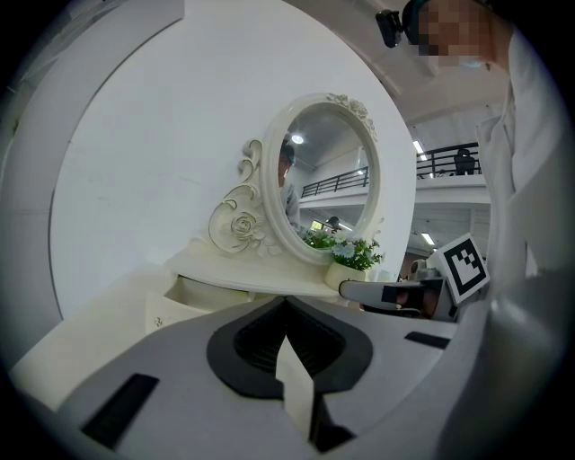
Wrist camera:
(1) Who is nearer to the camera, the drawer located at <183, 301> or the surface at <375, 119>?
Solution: Pretty sure it's the drawer located at <183, 301>.
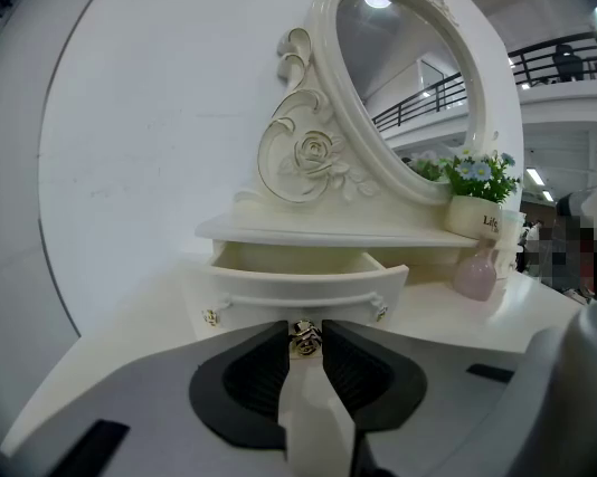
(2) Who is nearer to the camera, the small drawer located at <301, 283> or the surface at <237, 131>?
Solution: Pretty sure it's the small drawer located at <301, 283>.
